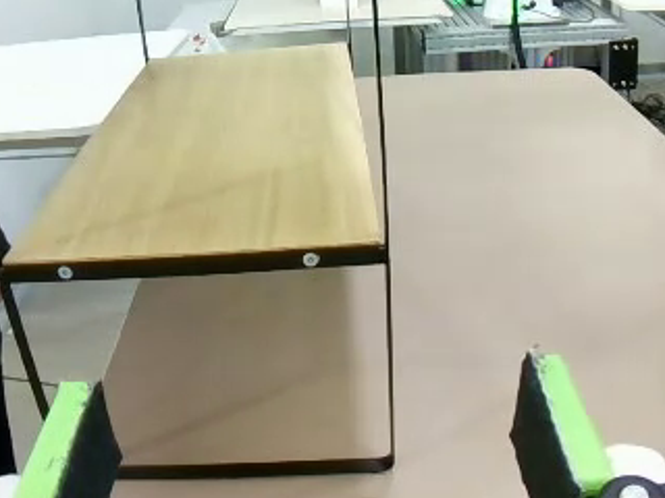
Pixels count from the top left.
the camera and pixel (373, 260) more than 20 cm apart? yes
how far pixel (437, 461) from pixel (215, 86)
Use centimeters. Approximately 35.2 cm.
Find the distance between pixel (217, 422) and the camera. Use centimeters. It's about 49.4 cm away.
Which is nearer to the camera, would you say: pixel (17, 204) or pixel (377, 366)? Going with pixel (377, 366).
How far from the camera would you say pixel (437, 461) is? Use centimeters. It's about 45.3 cm away.
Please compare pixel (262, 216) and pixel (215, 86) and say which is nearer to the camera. Going with pixel (262, 216).
